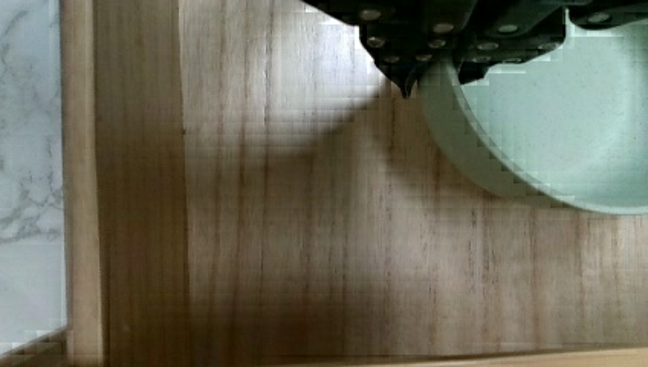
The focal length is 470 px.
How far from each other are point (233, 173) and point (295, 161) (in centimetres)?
2.8

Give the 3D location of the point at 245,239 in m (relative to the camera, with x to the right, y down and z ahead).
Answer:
(-0.037, 0.026, 0.205)

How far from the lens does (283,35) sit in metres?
0.211

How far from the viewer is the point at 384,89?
0.695 feet

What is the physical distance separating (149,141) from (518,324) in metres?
0.168

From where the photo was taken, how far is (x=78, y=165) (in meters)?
0.118

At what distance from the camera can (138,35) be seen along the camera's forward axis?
0.511 feet

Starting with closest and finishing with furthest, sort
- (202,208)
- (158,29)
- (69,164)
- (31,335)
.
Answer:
(69,164) < (158,29) < (202,208) < (31,335)

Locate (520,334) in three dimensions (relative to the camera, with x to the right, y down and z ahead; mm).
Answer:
(82, 67, 205)

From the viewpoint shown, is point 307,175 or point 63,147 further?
point 307,175

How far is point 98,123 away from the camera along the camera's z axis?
122 mm

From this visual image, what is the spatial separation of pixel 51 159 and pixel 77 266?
0.471 ft

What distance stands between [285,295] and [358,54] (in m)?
0.112

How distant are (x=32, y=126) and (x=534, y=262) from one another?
0.248 m

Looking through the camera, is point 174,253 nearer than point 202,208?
Yes

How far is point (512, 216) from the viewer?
8.27 inches

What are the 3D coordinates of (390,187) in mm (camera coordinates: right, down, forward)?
(26, 4, 209)

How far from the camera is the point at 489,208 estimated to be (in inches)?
8.27

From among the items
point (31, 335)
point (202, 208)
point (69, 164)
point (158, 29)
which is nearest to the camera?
point (69, 164)

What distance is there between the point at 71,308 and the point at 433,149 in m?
0.152

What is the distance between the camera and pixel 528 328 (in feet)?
0.674

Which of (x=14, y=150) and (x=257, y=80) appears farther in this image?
(x=14, y=150)

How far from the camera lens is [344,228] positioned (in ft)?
0.680
